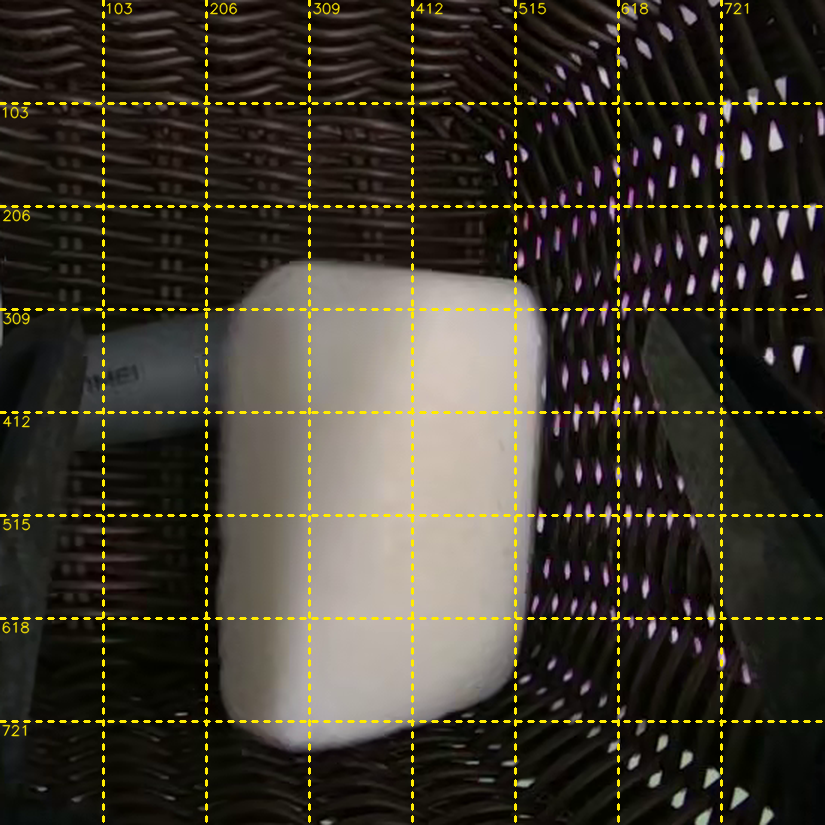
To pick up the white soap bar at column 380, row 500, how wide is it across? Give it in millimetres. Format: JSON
{"estimate_mm": 61}
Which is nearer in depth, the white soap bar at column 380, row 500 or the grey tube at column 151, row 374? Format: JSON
{"estimate": "white soap bar"}
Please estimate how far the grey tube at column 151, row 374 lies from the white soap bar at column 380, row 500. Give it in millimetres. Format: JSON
{"estimate_mm": 57}
